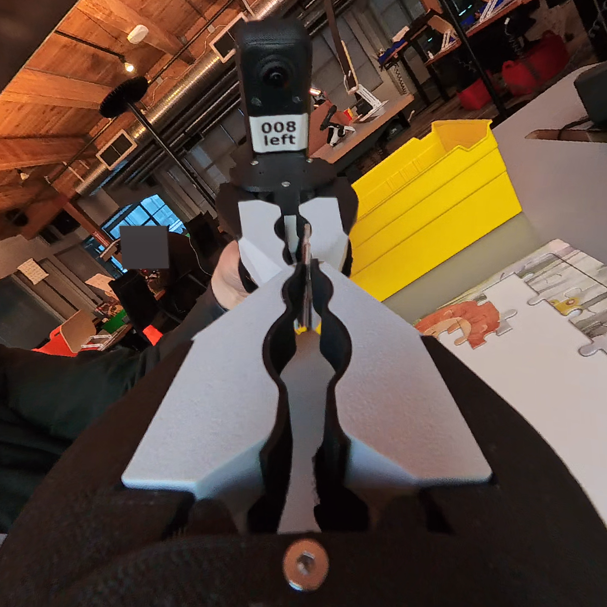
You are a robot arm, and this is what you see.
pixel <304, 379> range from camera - 431 mm
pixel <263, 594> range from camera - 48 mm
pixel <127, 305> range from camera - 2480 mm
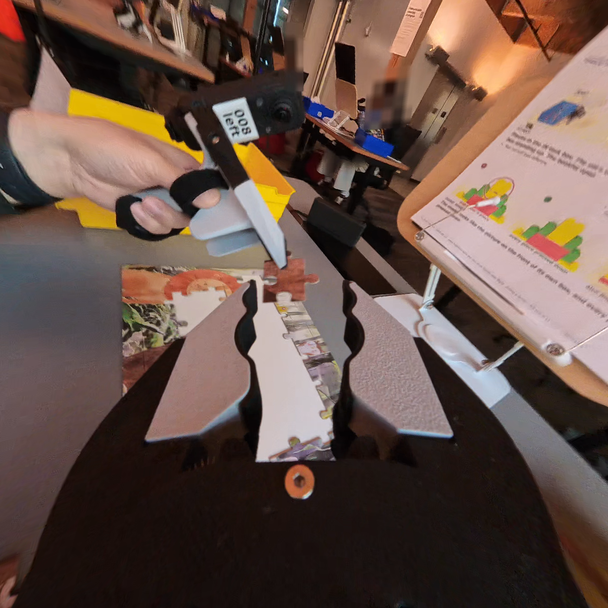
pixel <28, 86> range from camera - 1738 mm
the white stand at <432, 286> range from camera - 432 mm
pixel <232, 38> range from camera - 3976 mm
